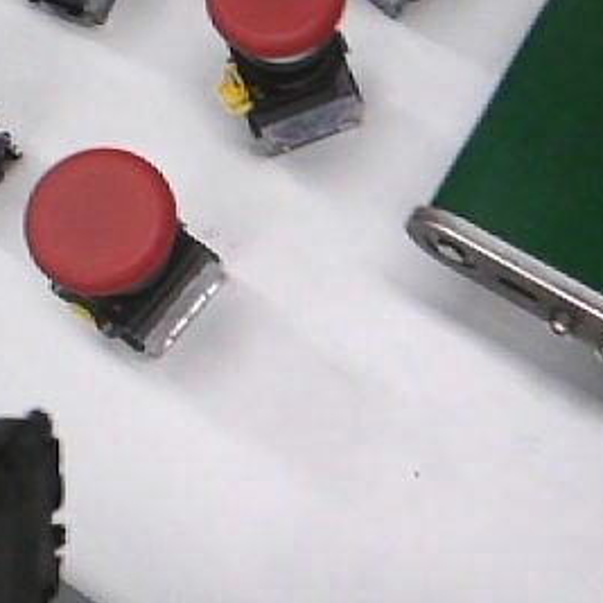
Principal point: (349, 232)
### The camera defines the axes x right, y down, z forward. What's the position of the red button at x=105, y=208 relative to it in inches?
(-2.4, -0.2, 11.0)

